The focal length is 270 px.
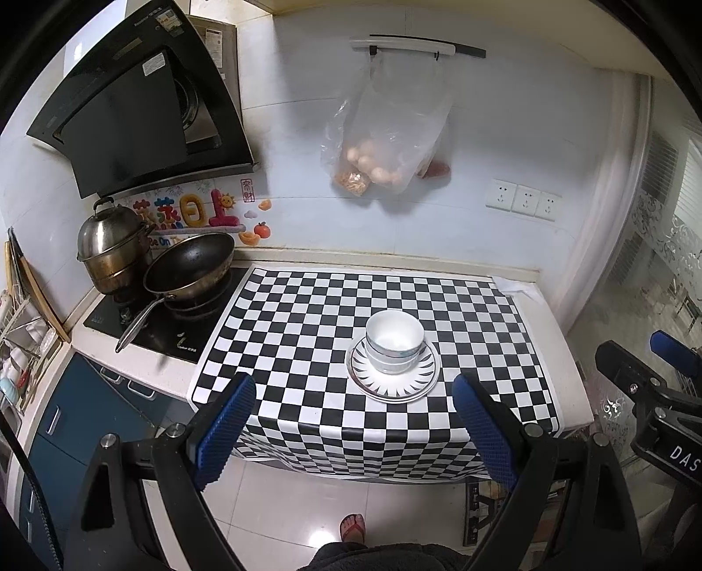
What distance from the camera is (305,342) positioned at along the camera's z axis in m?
0.62

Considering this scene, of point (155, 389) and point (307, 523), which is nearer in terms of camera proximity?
point (155, 389)

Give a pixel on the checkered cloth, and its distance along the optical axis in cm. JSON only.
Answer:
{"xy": [306, 333], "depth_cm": 64.3}

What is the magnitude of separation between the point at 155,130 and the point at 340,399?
73.8 cm

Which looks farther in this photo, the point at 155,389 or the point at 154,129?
the point at 155,389

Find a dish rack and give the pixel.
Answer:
(22, 343)

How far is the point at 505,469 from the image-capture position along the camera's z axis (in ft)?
0.20

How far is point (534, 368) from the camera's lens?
1.767ft

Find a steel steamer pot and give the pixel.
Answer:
[112,247]

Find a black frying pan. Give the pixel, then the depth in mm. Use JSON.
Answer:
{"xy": [189, 268], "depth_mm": 750}

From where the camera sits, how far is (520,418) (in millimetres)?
445

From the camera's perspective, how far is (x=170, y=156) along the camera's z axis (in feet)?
1.49

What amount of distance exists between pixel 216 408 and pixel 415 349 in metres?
0.42

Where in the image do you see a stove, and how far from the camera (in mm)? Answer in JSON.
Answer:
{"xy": [162, 316], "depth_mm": 659}

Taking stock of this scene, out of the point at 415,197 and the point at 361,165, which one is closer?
the point at 361,165

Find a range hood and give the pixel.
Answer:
(135, 110)

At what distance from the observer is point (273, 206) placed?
768 millimetres

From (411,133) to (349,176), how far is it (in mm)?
197

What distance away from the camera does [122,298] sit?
68.4 cm

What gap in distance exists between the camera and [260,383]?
532 mm

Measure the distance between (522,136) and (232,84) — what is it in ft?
2.55

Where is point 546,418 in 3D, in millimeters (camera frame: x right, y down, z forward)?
(430, 270, 434)

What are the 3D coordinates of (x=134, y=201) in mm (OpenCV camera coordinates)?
(-896, -389, 775)
